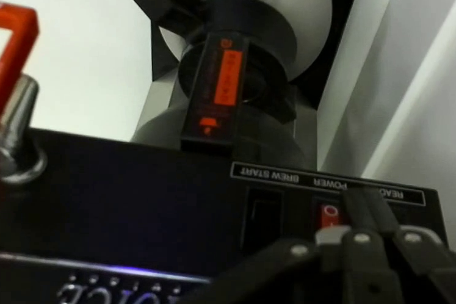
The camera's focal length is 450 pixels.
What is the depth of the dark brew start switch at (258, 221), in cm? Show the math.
Actual size ≈ 1.6 cm
Endpoints: (244, 219), (283, 225)
Size in pixels = sqrt((283 - 244)^2 + (225 - 219)^2) = 39 px
Depth = focal length * actual size / size in pixels = 450 * 1.6 / 39 = 18.5 cm
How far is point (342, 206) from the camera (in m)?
0.159
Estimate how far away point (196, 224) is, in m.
0.179
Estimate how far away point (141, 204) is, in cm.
18.0
